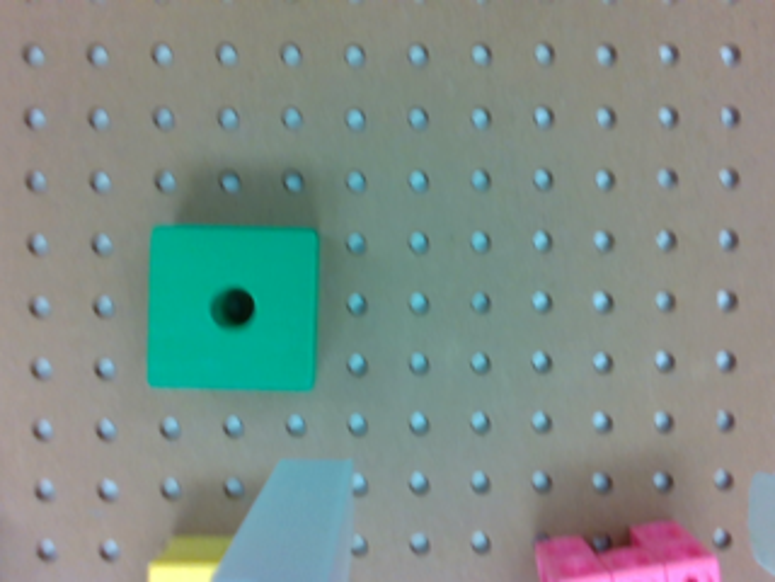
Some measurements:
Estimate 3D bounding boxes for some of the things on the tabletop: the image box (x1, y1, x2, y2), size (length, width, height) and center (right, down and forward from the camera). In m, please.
1. green cube block: [148, 226, 320, 390], [0.060, 0.060, 0.031], [-0.057, 0.005, 0.288] m
2. pink plastic block: [630, 521, 695, 546], [0.021, 0.004, 0.017], [0.109, 0.097, 0.303] m

